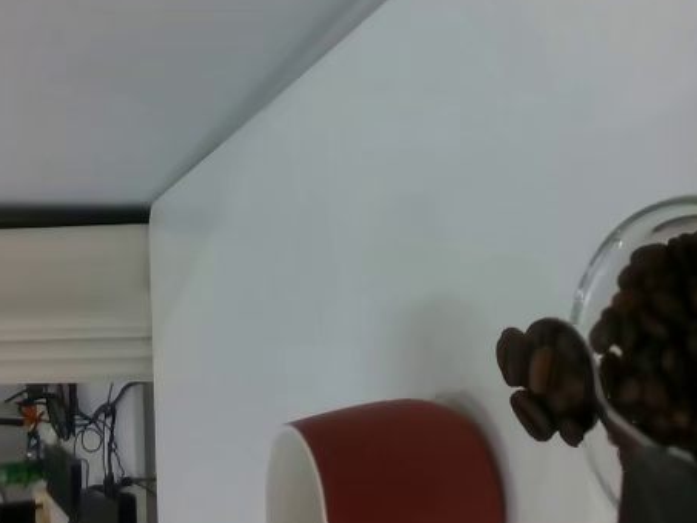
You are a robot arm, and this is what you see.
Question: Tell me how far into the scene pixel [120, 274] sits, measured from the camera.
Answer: Roughly 99 cm.

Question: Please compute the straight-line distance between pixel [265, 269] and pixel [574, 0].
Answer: They're about 35 cm apart.

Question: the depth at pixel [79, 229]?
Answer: It's 98 cm away.

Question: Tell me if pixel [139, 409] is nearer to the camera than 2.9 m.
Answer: yes

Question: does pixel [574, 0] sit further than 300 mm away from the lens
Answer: yes

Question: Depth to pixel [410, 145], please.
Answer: Looks like 49 cm.

